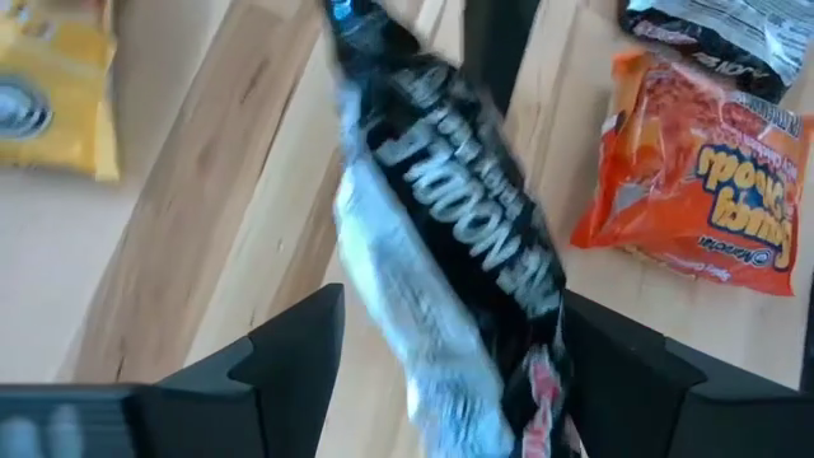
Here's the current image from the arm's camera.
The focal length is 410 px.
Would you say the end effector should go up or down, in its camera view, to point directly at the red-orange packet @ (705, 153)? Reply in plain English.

It's up.

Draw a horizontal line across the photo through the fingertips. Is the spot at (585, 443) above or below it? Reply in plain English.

The spot at (585, 443) appears below the fingertips in the photo.

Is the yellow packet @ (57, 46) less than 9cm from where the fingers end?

Nope.

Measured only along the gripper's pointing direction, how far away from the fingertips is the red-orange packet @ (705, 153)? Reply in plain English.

Approximately 11.8cm.

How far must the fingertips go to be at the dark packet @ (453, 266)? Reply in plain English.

3.3cm in a straight line.

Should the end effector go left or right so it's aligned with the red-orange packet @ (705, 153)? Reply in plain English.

Going by the photo, right.

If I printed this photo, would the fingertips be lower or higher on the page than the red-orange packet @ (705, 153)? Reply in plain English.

In the photo, the fingertips appear lower than the red-orange packet @ (705, 153).

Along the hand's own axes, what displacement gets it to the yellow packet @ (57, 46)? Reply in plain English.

It's 14.8cm left, 6.9cm up and 7.7cm forward.

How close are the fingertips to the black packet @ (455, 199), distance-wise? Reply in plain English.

Approximately 4.1cm.

